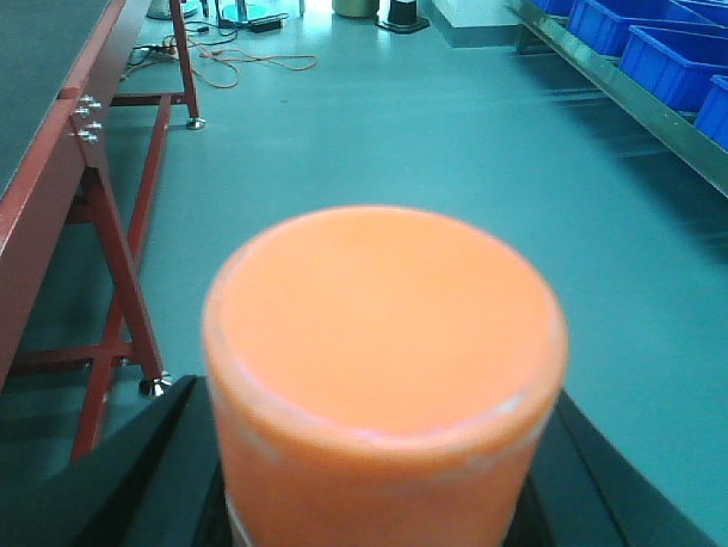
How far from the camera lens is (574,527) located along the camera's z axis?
7.5cm

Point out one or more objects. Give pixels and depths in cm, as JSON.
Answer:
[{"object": "cylindrical capacitor", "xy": [383, 330], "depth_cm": 7.9}]

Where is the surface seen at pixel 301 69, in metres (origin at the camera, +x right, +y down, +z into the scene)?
(-0.298, -0.971, 2.772)

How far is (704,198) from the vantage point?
2.06 m

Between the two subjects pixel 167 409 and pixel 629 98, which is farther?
pixel 629 98

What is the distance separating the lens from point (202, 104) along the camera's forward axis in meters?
2.49

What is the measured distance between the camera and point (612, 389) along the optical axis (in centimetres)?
145.5

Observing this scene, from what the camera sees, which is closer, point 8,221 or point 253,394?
point 253,394

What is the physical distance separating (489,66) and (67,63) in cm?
224.9

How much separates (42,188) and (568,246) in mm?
1536

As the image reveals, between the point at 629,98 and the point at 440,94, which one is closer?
the point at 629,98

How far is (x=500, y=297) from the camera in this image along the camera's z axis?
0.08 metres

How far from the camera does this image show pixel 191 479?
0.09 metres

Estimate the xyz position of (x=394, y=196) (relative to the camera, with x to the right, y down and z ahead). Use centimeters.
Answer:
(10.5, -26.6, 202.2)

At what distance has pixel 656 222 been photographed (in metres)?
1.96

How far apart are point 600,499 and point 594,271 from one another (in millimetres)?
1814

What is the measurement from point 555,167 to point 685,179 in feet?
1.49

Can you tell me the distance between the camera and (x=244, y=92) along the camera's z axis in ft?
8.49
